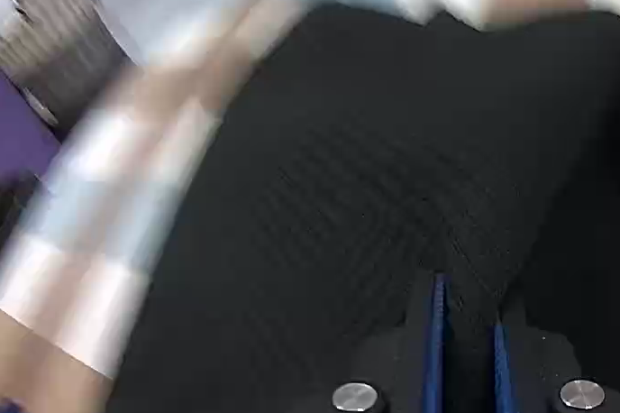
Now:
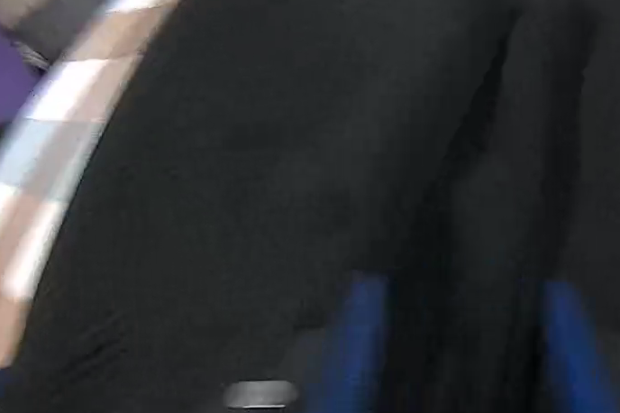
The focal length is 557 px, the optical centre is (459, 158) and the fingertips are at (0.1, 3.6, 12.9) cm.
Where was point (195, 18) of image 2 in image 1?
[270, 76]
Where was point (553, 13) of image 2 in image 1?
out of view
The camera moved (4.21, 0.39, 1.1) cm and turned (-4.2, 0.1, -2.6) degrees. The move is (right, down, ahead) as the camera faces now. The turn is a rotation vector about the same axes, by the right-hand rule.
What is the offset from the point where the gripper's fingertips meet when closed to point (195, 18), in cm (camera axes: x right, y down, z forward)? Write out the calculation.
In image 1: (270, 76)
Lens distortion: too large to triangulate
Estimated depth ≈ 24.0 cm
Right of the camera ≈ -12.7 cm
Down from the camera ≈ -6.7 cm
From the fingertips = (right, down, depth) − fingertips = (-12.7, -6.7, 24.0) − (0.1, 3.6, 12.9) = (-12.8, -10.3, 11.1) cm
Is that point where the fingertips would close? no
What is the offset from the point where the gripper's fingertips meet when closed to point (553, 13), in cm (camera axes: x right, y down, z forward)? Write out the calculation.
In image 1: out of view, so can't triangulate
Estimated depth ≈ 22.1 cm
Right of the camera ≈ 3.9 cm
Down from the camera ≈ -6.0 cm
From the fingertips = (right, down, depth) − fingertips = (3.9, -6.0, 22.1) − (0.1, 3.6, 12.9) = (3.8, -9.6, 9.2) cm
Is that point where the fingertips would close? no
